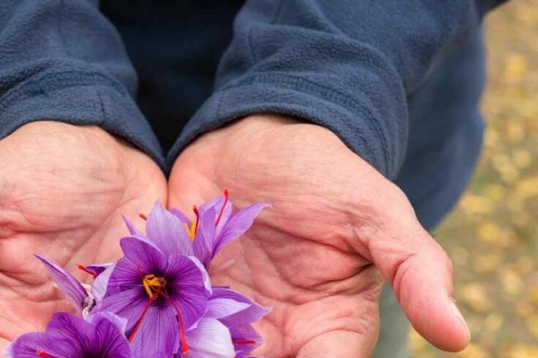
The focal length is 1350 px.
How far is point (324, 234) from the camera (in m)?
0.615
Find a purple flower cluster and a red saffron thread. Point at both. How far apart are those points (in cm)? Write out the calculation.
Purple flower cluster: pixel (154, 316), depth ≈ 64.3 cm
Red saffron thread: pixel (181, 326), depth ≈ 62.2 cm
Gap across the image ≈ 1.3 cm
Depth gap = 64.3 - 62.2 = 2.1 cm
Distance = √(gap across the image² + depth gap²) = √(1.3² + 2.1²) = 2.5 cm
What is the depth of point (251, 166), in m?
0.643
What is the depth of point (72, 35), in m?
0.668
